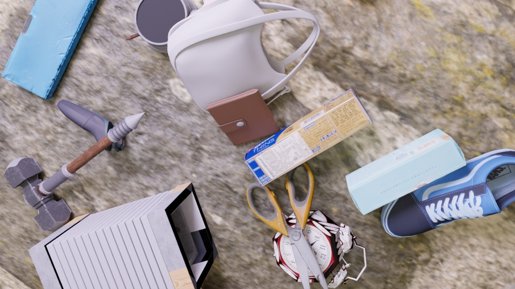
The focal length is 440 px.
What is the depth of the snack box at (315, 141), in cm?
71.2
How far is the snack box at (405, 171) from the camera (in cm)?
68.9
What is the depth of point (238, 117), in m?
0.702
